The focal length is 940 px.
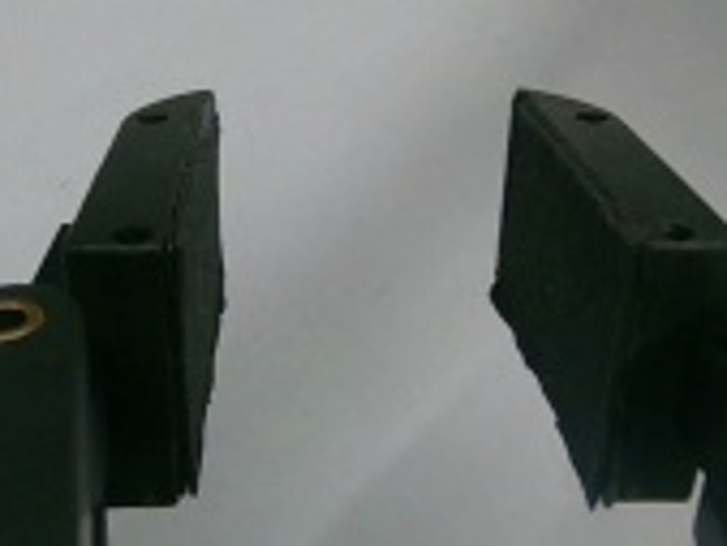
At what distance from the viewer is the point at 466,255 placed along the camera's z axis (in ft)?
0.581

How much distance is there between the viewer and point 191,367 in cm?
8.7

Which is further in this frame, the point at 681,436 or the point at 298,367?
the point at 298,367

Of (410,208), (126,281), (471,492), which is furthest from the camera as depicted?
(410,208)

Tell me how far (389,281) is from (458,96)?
0.049 m

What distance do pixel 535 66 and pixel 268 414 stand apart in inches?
3.98

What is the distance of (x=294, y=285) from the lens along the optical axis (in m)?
0.169

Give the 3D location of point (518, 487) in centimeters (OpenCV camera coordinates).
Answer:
(2.5, 3.4, 15.4)

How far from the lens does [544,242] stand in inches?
3.88

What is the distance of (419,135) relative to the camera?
19.1 centimetres

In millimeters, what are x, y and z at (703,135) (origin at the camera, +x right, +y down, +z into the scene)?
(72, -29, 201)

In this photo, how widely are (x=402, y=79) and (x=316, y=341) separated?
0.066 metres

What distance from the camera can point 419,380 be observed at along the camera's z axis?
0.162 m

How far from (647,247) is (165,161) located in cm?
4.7

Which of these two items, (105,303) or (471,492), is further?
(471,492)

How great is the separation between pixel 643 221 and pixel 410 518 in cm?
8.2

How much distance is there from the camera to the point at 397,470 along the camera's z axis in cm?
15.3

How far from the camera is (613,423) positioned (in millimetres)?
85

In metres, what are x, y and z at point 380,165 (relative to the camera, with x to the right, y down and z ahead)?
(0.003, -0.022, 0.186)

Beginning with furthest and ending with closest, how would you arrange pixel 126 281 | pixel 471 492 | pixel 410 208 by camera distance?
pixel 410 208, pixel 471 492, pixel 126 281

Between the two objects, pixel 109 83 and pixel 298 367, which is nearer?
pixel 298 367

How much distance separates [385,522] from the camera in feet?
0.487
